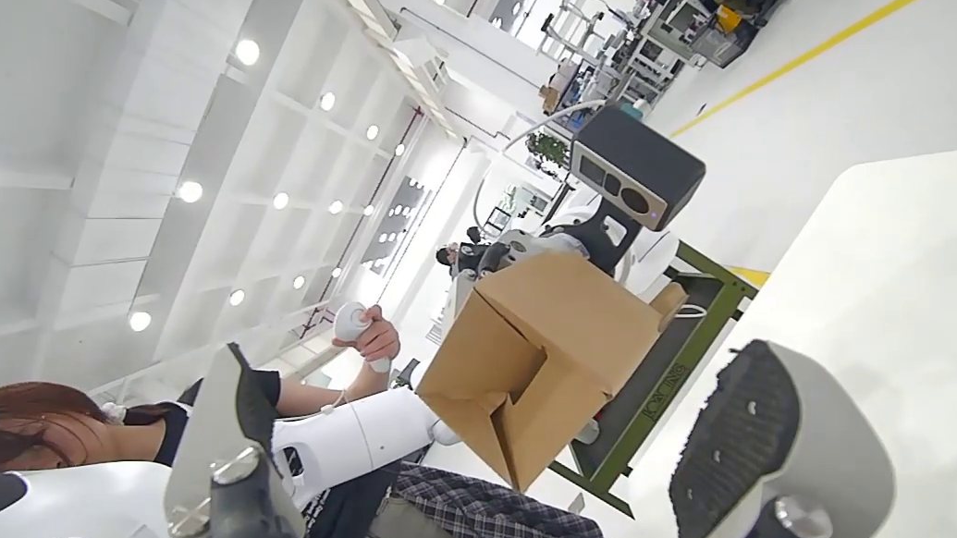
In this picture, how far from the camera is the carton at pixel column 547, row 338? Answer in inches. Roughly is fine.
Maybe 8 in.

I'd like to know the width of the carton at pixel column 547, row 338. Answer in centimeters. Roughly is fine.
roughly 8 cm

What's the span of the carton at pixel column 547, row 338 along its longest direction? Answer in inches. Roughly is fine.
close to 5 in

